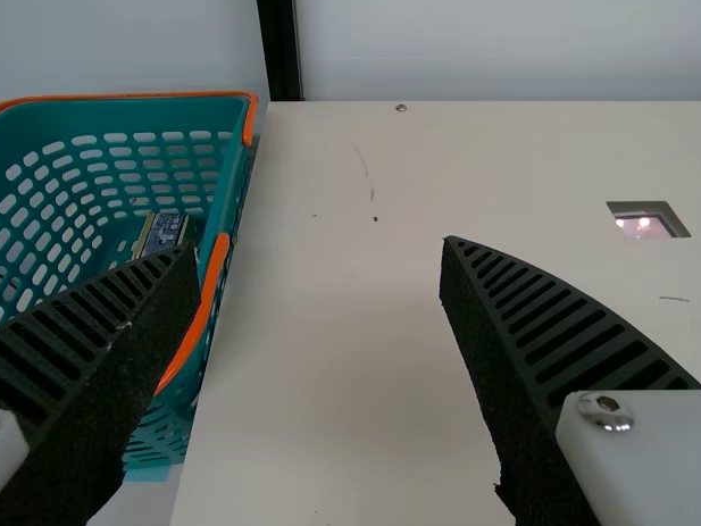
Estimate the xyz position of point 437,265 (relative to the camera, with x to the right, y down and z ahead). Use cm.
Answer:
(7.5, 0.2, 38.1)

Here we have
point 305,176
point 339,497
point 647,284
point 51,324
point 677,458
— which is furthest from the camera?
point 305,176

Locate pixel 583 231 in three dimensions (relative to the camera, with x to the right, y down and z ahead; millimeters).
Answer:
(216, -30, 409)

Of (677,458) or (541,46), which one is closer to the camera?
(677,458)

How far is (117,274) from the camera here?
109mm

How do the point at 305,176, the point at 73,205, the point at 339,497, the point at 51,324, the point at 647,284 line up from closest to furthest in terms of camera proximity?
the point at 51,324 < the point at 339,497 < the point at 647,284 < the point at 305,176 < the point at 73,205

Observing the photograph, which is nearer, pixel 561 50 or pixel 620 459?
pixel 620 459

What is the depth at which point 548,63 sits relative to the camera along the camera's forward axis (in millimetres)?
571

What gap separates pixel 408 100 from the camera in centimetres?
60.4

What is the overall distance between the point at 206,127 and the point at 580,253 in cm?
42.0

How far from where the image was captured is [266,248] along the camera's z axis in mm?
393

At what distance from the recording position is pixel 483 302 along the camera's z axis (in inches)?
3.99

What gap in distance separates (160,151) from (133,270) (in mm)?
481

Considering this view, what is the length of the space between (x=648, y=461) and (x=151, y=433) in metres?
0.299

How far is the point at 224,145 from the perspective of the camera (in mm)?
526

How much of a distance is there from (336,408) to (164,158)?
400 mm

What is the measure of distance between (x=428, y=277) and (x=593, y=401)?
0.303 m

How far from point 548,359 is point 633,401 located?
18mm

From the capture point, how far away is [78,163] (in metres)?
0.525

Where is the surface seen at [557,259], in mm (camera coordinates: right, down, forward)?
(181, -3, 386)

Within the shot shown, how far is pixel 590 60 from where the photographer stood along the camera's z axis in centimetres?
56.8

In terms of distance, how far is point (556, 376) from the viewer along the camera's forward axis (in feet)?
0.267

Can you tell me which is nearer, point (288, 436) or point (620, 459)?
point (620, 459)
